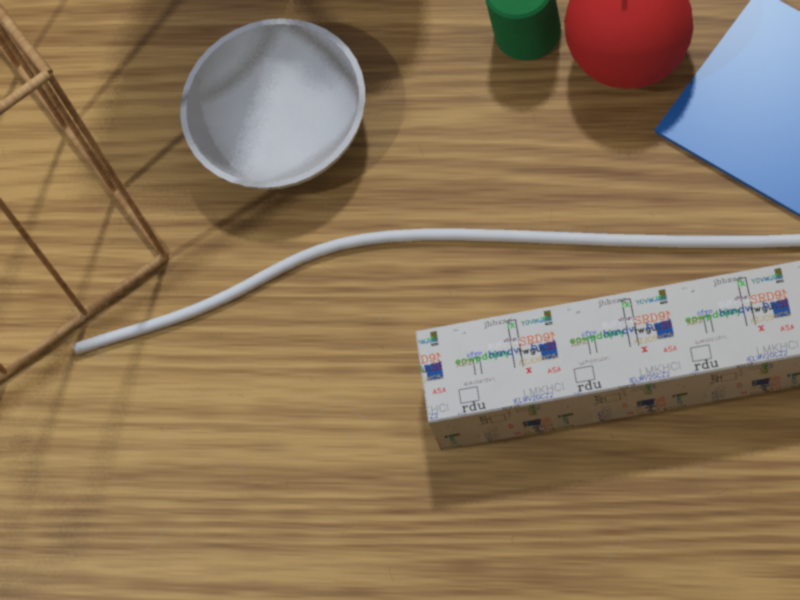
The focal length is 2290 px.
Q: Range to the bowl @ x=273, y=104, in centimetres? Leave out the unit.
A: 114.4
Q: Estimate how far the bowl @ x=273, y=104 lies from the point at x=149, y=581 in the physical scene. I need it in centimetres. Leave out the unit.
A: 24.7
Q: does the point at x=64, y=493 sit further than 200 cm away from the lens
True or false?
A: false
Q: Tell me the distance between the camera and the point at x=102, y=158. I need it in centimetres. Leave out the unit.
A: 101.9
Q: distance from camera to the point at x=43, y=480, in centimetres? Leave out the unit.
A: 109.2
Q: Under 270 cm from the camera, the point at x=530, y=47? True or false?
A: true
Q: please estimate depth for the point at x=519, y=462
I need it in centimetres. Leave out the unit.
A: 105.8
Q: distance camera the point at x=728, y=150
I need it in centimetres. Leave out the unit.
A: 109.6
